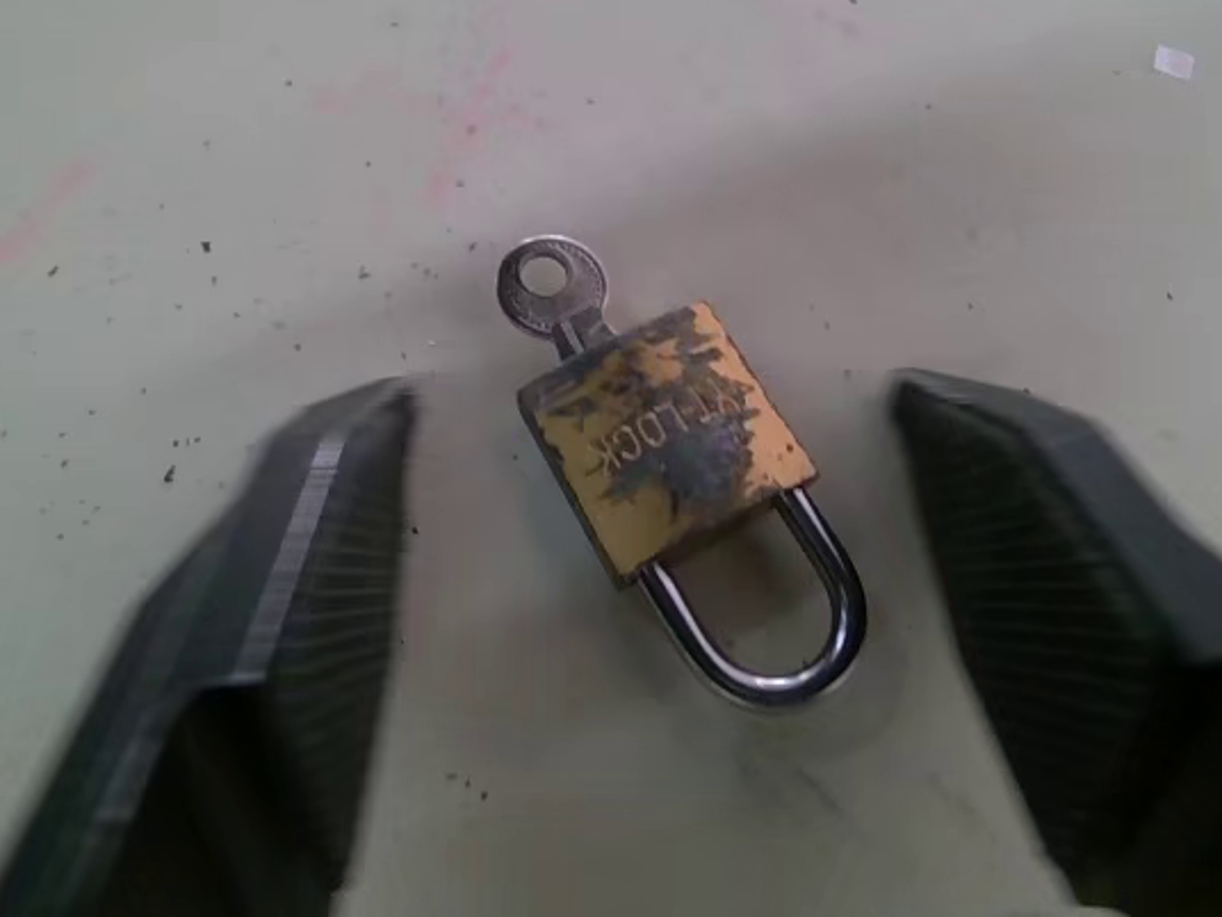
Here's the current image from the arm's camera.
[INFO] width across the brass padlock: 2.4 centimetres
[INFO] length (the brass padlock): 6.0 centimetres
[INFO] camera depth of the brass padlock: 9.5 centimetres
